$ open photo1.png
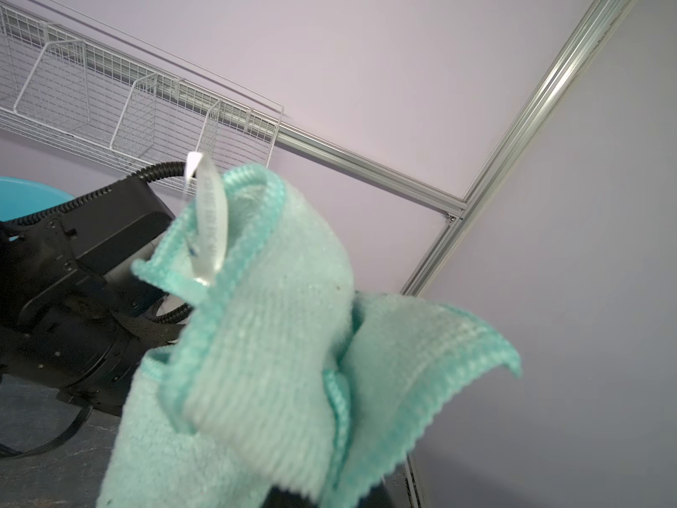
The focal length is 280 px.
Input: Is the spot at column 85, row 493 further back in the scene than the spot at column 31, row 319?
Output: yes
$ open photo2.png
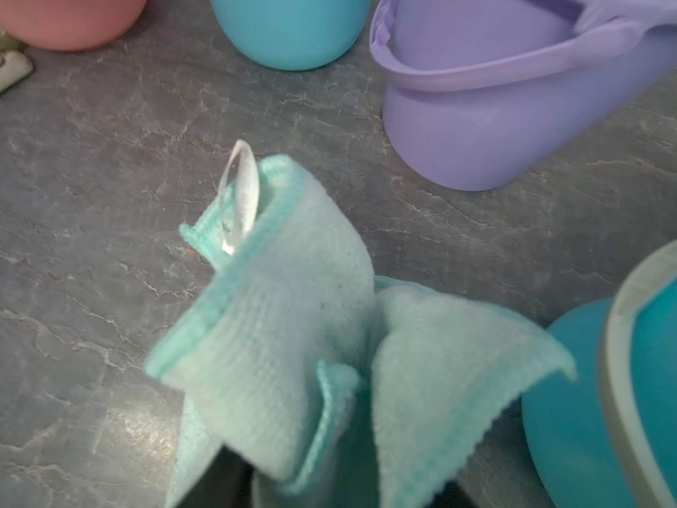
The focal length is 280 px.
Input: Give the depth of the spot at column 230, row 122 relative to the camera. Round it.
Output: 29 cm or so.
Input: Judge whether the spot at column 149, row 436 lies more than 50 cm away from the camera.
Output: no
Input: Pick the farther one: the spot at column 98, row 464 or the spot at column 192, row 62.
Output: The spot at column 192, row 62, I'd say.
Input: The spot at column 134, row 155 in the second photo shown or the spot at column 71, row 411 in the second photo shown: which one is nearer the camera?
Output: The spot at column 71, row 411 in the second photo shown is nearer the lens.
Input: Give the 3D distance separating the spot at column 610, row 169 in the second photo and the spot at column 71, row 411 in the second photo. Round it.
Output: Best guess: 54 cm.
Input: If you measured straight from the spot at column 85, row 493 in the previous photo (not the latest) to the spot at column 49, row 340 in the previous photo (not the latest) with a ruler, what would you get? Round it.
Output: My estimate is 37 cm.
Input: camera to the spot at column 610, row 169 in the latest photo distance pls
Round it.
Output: It's roughly 31 cm from the lens.
